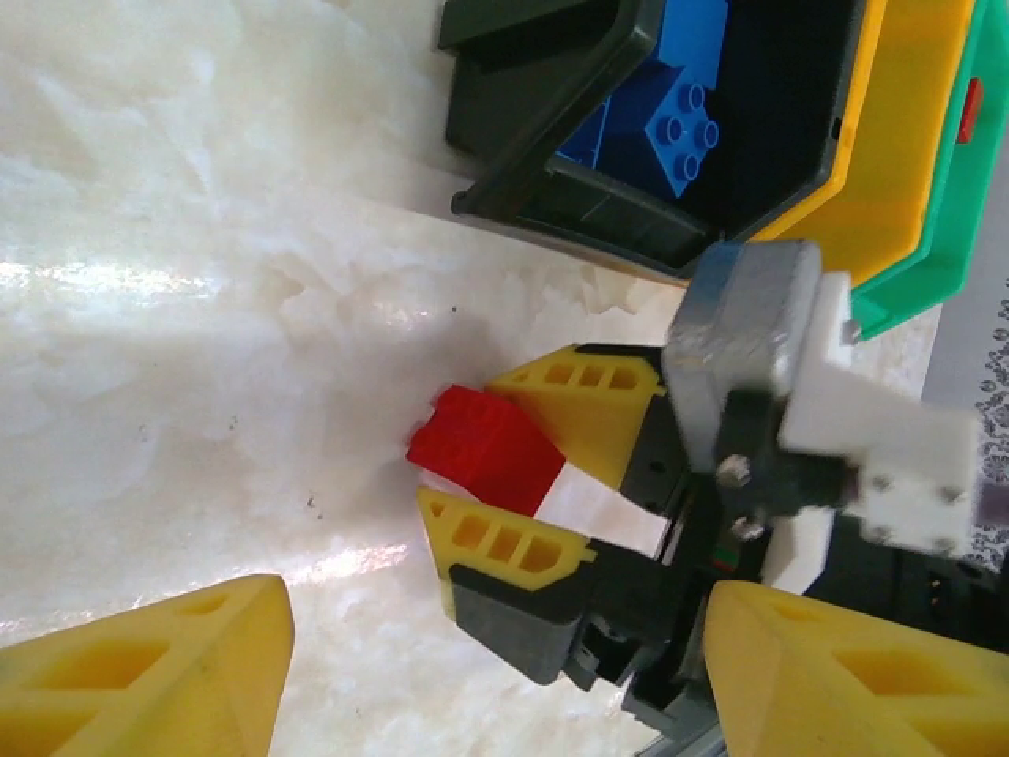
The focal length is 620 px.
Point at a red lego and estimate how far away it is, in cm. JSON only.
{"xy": [481, 442], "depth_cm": 19.7}
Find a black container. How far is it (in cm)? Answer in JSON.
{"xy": [541, 62], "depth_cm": 16.2}
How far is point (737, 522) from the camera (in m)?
0.158
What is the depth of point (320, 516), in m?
0.197
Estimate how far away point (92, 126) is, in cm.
13.7
